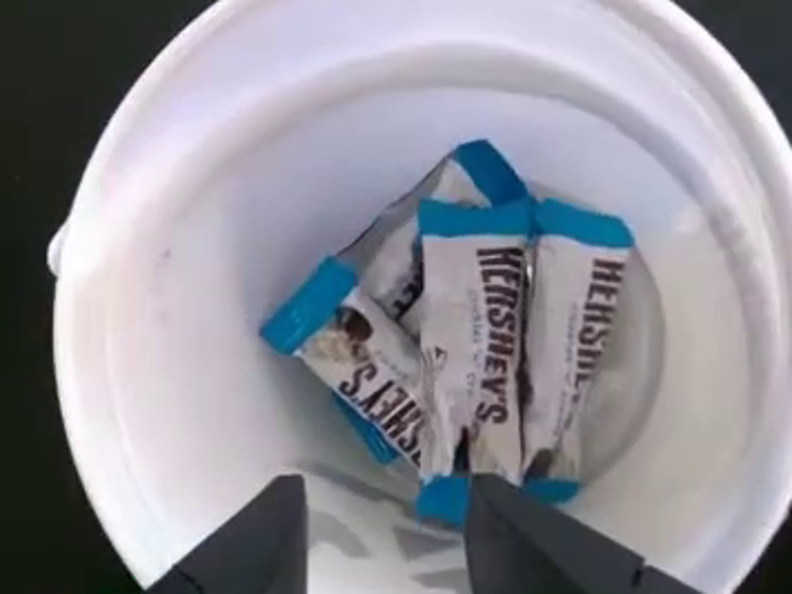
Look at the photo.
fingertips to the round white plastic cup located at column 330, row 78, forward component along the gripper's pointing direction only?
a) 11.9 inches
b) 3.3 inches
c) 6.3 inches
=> b
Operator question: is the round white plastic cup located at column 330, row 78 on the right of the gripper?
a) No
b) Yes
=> a
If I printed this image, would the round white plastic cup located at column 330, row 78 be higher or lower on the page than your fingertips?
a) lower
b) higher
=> b
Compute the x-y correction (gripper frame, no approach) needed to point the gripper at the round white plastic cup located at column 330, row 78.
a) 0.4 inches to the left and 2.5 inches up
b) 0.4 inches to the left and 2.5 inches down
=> a
